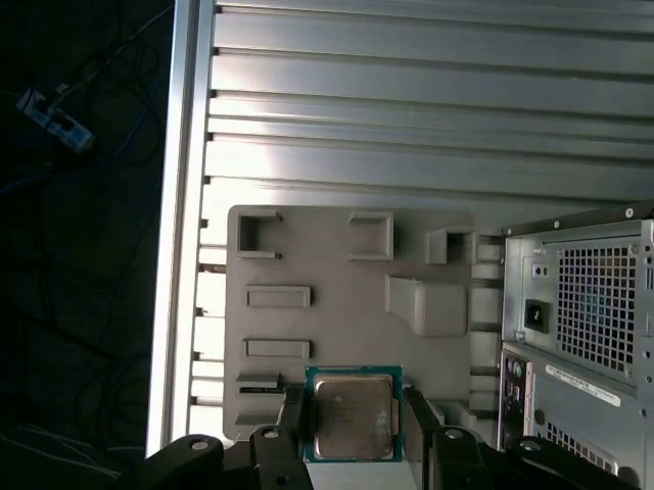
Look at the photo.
Operator: I'd like to know how much farther the point at (166, 393) is than the cpu located at (353, 413) from where the camera is. Use cm.
Robot: 20
Operator: I'd like to know how much farther the point at (83, 113) is than the grey fixture tray located at (337, 256) from where the camera is. Use cm.
Robot: 83
Operator: Need depth of the point at (541, 286) from the camera. Use cm.
Robot: 32
Operator: what is distance of the point at (323, 179) to the camera
Use cm.
Robot: 37
